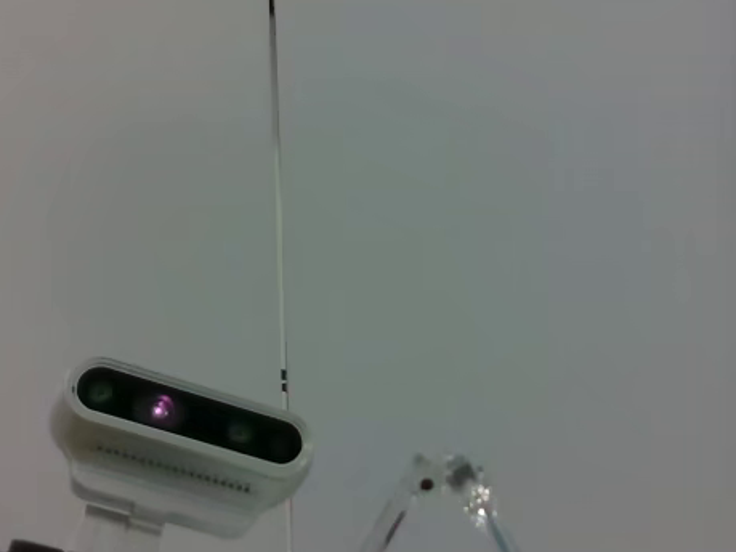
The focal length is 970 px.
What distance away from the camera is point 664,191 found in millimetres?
657

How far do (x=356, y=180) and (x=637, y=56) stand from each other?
20.3 cm

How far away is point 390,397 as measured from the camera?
0.648 metres

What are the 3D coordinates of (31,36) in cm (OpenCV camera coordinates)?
(-21.7, -15.4, 63.5)

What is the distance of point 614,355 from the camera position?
0.654 meters

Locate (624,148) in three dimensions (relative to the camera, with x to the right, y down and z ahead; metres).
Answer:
(0.170, -0.084, 0.655)

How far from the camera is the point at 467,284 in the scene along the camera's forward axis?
64.9 centimetres

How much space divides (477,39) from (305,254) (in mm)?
181

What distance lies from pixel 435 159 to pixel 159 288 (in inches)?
7.92

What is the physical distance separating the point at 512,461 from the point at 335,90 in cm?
27.3

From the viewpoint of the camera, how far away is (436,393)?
0.649 meters

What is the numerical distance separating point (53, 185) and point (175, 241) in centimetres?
8.6

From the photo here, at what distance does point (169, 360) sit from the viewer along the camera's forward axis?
2.098 ft

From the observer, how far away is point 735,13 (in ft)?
2.176

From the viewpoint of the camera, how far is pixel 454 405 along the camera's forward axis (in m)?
0.649

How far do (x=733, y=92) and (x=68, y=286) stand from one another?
1.507 ft

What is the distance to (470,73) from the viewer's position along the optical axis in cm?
64.9

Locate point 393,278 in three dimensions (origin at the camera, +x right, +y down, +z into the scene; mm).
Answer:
(17, 2, 647)
